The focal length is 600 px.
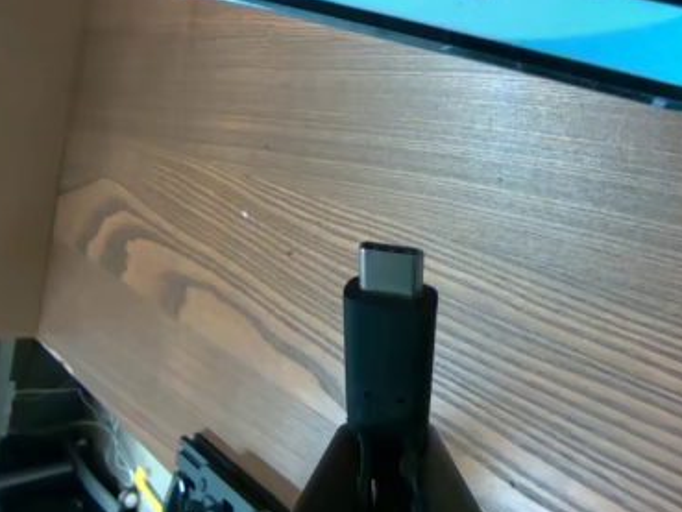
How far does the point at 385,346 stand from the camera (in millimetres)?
82

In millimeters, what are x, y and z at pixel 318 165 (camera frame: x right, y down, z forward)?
(-16, -69, 453)

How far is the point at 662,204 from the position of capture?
27.8cm

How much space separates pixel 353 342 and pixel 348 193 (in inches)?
13.84

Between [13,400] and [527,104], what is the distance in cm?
283.6

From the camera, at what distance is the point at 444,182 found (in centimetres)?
37.0

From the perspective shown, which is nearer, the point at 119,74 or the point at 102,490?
the point at 119,74

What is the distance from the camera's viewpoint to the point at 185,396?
579 millimetres

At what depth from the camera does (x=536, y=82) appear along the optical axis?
1.073 ft

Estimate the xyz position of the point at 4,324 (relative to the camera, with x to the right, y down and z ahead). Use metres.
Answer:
(-0.446, 0.090, 0.836)

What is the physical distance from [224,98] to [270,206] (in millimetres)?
125

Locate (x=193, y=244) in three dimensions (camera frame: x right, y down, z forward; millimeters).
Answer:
(-137, -11, 574)

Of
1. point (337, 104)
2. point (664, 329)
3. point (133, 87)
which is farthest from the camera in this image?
point (133, 87)

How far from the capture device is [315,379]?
0.449m

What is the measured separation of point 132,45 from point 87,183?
18.0 cm

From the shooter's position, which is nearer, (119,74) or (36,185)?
(119,74)

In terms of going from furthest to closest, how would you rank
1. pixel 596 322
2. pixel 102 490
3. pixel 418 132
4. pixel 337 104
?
pixel 102 490
pixel 337 104
pixel 418 132
pixel 596 322

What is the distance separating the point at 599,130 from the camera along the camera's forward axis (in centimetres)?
30.1

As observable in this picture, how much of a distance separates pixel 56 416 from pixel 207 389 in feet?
8.535

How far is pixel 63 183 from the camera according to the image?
80.2cm

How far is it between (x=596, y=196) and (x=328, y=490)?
0.274 m

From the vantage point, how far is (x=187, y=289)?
58.1 cm

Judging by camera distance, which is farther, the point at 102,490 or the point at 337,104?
the point at 102,490
